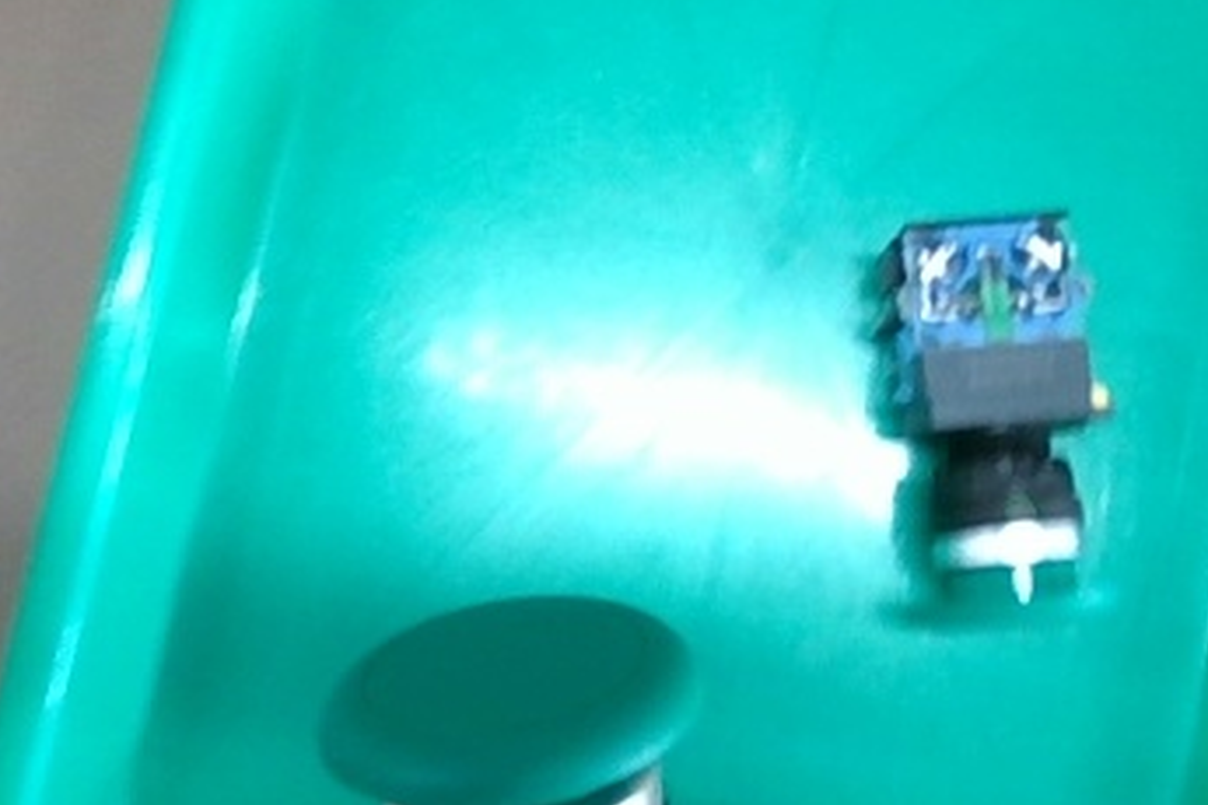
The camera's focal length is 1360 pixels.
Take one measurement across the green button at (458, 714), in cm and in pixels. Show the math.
Actual size: about 4.0 cm
Opposite edges: (323, 714), (688, 714)
Size in the image = 688 - 323 = 365 px
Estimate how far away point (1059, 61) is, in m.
0.29
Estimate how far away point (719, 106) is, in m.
0.29
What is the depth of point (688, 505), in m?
0.28
